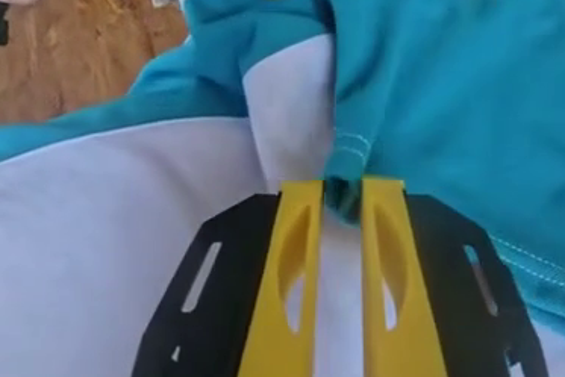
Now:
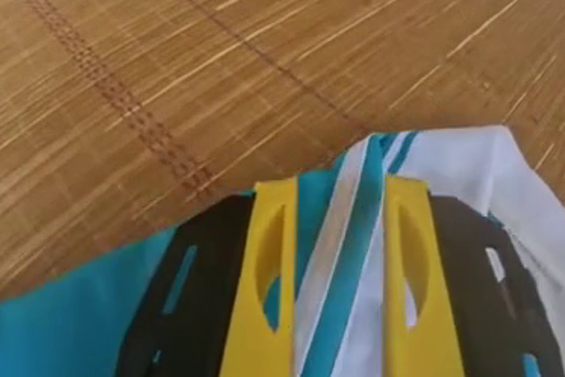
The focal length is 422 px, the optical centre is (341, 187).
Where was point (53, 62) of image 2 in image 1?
out of view
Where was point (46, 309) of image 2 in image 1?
out of view
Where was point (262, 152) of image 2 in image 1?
out of view
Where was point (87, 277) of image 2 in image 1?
out of view
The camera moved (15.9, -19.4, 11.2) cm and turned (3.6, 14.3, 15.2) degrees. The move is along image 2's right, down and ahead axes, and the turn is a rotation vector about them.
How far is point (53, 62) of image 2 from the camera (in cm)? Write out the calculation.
Match in image 1: out of view, so can't triangulate
Estimated depth ~ 29.3 cm
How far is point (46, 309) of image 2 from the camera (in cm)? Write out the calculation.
Match in image 1: out of view, so can't triangulate
Estimated depth ~ 18.0 cm
